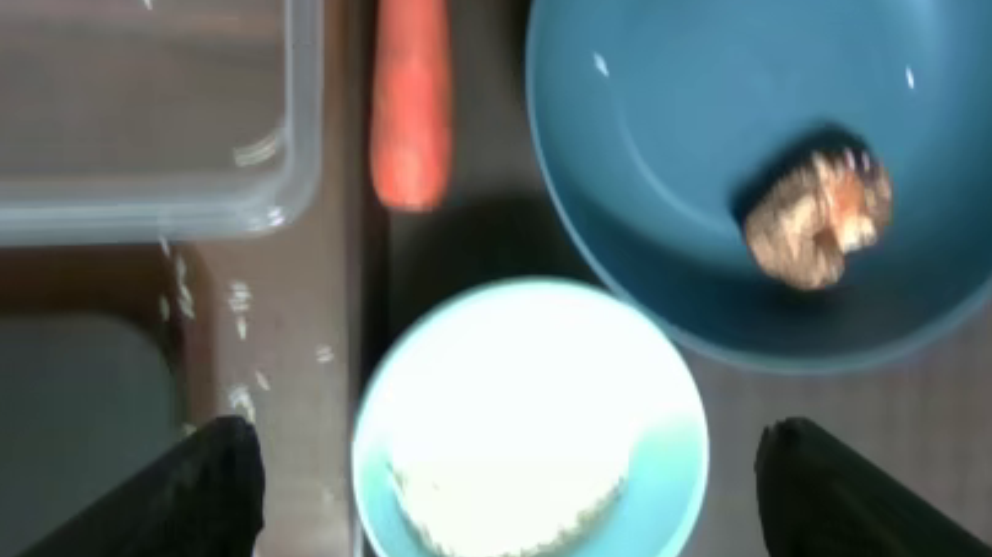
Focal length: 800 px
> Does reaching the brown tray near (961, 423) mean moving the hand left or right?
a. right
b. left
a
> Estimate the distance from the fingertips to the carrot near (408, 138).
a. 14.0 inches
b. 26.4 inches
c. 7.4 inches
c
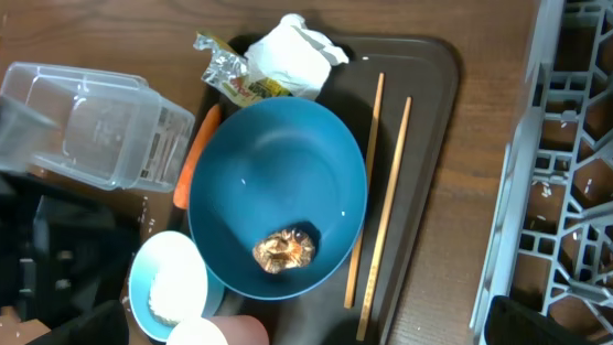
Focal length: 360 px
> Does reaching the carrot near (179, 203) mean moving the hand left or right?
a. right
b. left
b
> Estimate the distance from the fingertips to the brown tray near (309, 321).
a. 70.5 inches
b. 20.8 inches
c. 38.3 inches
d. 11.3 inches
d
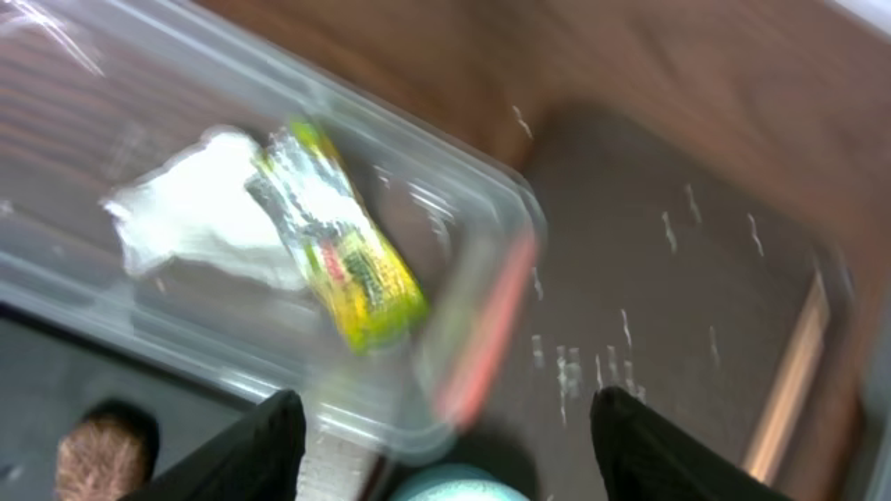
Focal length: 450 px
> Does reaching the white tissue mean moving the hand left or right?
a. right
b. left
b
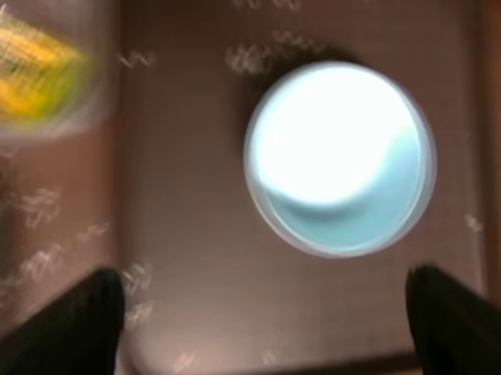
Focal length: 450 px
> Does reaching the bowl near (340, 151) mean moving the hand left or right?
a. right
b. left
a
